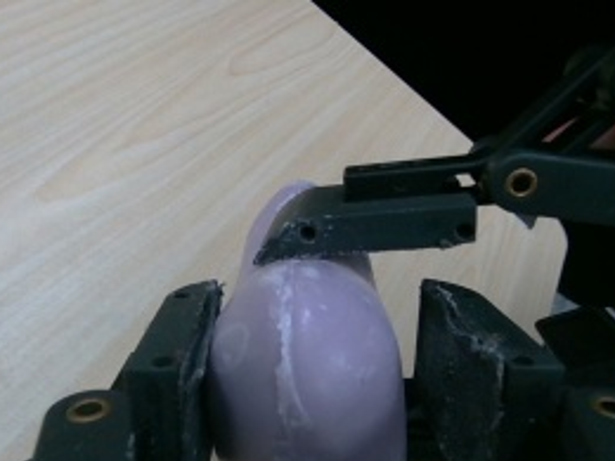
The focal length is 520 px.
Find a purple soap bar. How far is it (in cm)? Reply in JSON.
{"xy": [303, 381], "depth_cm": 7.1}
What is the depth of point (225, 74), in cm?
31.0
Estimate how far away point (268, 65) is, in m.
0.334
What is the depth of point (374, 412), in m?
0.074
